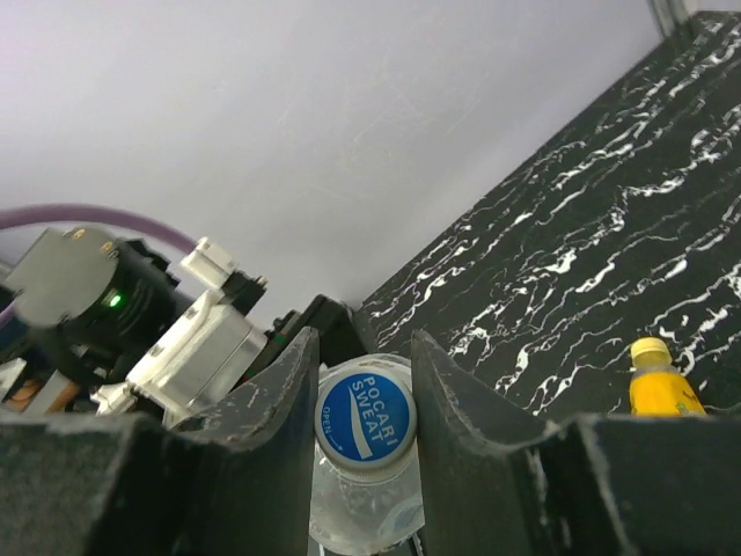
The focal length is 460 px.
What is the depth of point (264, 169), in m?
0.724
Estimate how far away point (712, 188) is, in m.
0.501
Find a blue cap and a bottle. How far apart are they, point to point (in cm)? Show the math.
Blue cap: pixel (366, 411), depth ≈ 12.1 cm
Bottle: pixel (382, 456), depth ≈ 11.7 cm
Gap across the image ≈ 1.2 cm
Depth gap = 12.1 − 11.7 = 0.4 cm
Straight-line distance = √(gap across the image² + depth gap²) = √(1.2² + 0.4²) = 1.3 cm
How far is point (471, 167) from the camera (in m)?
0.788
